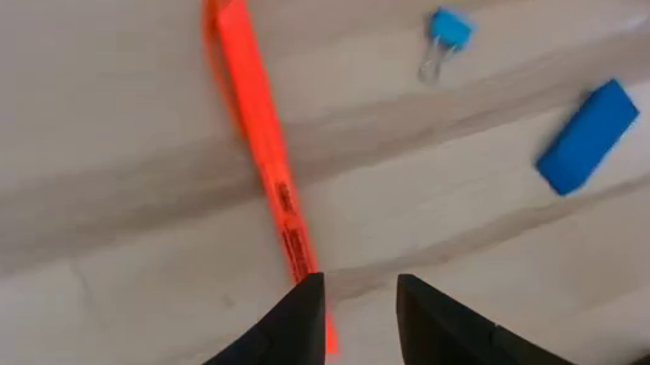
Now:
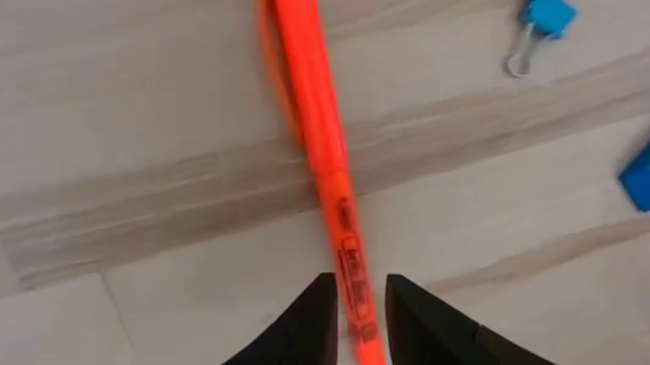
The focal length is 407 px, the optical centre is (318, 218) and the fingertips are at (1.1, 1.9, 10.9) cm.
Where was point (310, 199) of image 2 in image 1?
[256, 189]
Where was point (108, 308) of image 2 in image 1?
[80, 293]
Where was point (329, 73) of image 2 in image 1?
[265, 81]
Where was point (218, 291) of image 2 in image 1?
[178, 276]
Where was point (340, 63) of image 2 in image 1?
[277, 76]
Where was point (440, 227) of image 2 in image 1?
[376, 213]
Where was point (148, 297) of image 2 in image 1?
[115, 283]
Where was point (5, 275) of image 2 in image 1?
out of view
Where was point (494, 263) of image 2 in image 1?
[431, 245]
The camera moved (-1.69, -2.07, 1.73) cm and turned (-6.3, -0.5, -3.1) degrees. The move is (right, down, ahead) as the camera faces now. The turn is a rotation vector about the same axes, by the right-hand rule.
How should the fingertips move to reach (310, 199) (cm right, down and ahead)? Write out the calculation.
Same point in image 1: (256, 189)
Lens distortion: small
With the camera's turn undone = (256, 189) rotated by (6.3, 0.5, 3.1) degrees = (262, 140)
Shift in y = 140 − 199 = -59 px
Pixels from centre = 140 − 218 = -78 px
Depth = (focal length × move down − pixels from centre × move ahead) / shift = (407 × (-2.07) − (-78) × 1.73) / (-59) = (-842.49 − (-134.94)) / (-59) = -707.55 / (-59) = 12.0 cm
Right of the camera = (x − centre x) × depth / focal length = (310 − 318) × 12.0 / 407 = -0.2 cm
Down from the camera = (y − centre y) × depth / focal length = (199 − 218) × 12.0 / 407 = -0.6 cm
Offset = (right, down, depth) − fingertips = (-0.2, -0.6, 12.0) − (1.1, 1.9, 10.9) = (-1.3, -2.5, 1.1) cm
Between the fingers? no
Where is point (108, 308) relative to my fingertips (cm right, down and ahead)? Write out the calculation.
Same point in image 1: (80, 293)
Lens distortion: small
With the camera's turn undone = (80, 293) rotated by (6.3, 0.5, 3.1) degrees = (85, 235)
Shift in y = 235 − 308 = -73 px
Pixels from centre = 235 − 218 = 17 px
Depth = (focal length × move down − pixels from centre × move ahead) / shift = (407 × (-2.07) − 17 × 1.73) / (-73) = (-842.49 − 29.41) / (-73) = -871.9 / (-73) = 11.9 cm
Right of the camera = (x − centre x) × depth / focal length = (108 − 318) × 11.9 / 407 = -6.1 cm
Down from the camera = (y − centre y) × depth / focal length = (308 − 218) × 11.9 / 407 = 2.6 cm
Offset = (right, down, depth) − fingertips = (-6.1, 2.6, 11.9) − (1.1, 1.9, 10.9) = (-7.2, 0.7, 1.0) cm
Between the fingers? no
